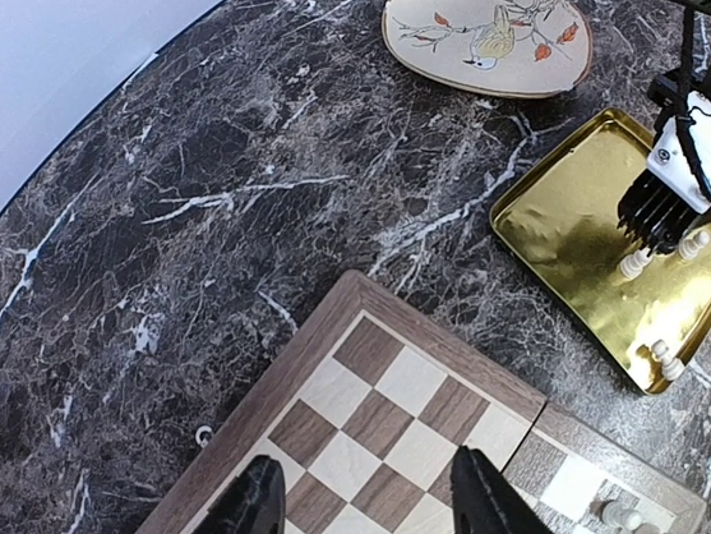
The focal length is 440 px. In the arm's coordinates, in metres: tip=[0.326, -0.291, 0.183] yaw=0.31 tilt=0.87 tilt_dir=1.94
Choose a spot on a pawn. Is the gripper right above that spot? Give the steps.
Pawn: at (617, 516)
Spot straight below the gripper: (385, 453)
Offset right in the picture ≈ 0.130 m
Offset up in the picture ≈ -0.051 m
Picture right, in the arm's axes = (cos(yaw), sin(yaw)) = (cos(0.31), sin(0.31)) = (0.952, 0.305)
Picture up, in the arm's axes = (-sin(yaw), cos(yaw)) = (-0.305, 0.952)
Move = offset right · picture right + offset up · picture up = 0.130 · (0.952, 0.305) + (-0.051) · (-0.305, 0.952) = (0.139, -0.009) m
Goal = tip + move = (0.326, -0.291) + (0.139, -0.009) = (0.465, -0.300) m
Length of the move = √(0.139² + (-0.009)²) = 0.139 m
Lined up (within 0.02 m)? 0.139 ≥ 0.02, so no
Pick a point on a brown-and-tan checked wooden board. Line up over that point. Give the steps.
Brown-and-tan checked wooden board: at (364, 410)
Spot straight below the gripper: (385, 453)
Offset right in the picture ≈ -0.011 m
Offset up in the picture ≈ 0.025 m
Picture right, in the arm's axes = (cos(yaw), sin(yaw)) = (cos(0.31), sin(0.31)) = (0.952, 0.305)
Picture up, in the arm's axes = (-sin(yaw), cos(yaw)) = (-0.305, 0.952)
Move = offset right · picture right + offset up · picture up = -0.011 · (0.952, 0.305) + 0.025 · (-0.305, 0.952) = (-0.018, 0.020) m
Goal = tip + move = (0.326, -0.291) + (-0.018, 0.020) = (0.308, -0.271) m
Length of the move = √((-0.018)² + 0.020²) = 0.027 m
Already lined up (within 0.02 m)? 0.027 ≥ 0.02, so no
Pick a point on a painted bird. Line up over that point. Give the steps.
Painted bird: at (494, 41)
Spot straight below the gripper: (385, 453)
Offset right in the picture ≈ 0.112 m
Offset up in the picture ≈ 0.327 m
Picture right, in the arm's axes = (cos(yaw), sin(yaw)) = (cos(0.31), sin(0.31)) = (0.952, 0.305)
Picture up, in the arm's axes = (-sin(yaw), cos(yaw)) = (-0.305, 0.952)
Move = offset right · picture right + offset up · picture up = 0.112 · (0.952, 0.305) + 0.327 · (-0.305, 0.952) = (0.007, 0.345) m
Goal = tip + move = (0.326, -0.291) + (0.007, 0.345) = (0.333, 0.054) m
Length of the move = √(0.007² + 0.345²) = 0.345 m
Already lined up (within 0.02 m)? 0.345 ≥ 0.02, so no
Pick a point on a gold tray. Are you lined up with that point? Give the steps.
Gold tray: at (557, 219)
Spot straight below the gripper: (385, 453)
Offset right in the picture ≈ 0.128 m
Offset up in the picture ≈ 0.149 m
Picture right, in the arm's axes = (cos(yaw), sin(yaw)) = (cos(0.31), sin(0.31)) = (0.952, 0.305)
Picture up, in the arm's axes = (-sin(yaw), cos(yaw)) = (-0.305, 0.952)
Move = offset right · picture right + offset up · picture up = 0.128 · (0.952, 0.305) + 0.149 · (-0.305, 0.952) = (0.076, 0.181) m
Goal = tip + move = (0.326, -0.291) + (0.076, 0.181) = (0.402, -0.110) m
Length of the move = √(0.076² + 0.181²) = 0.196 m
Lined up (within 0.02 m)? 0.196 ≥ 0.02, so no
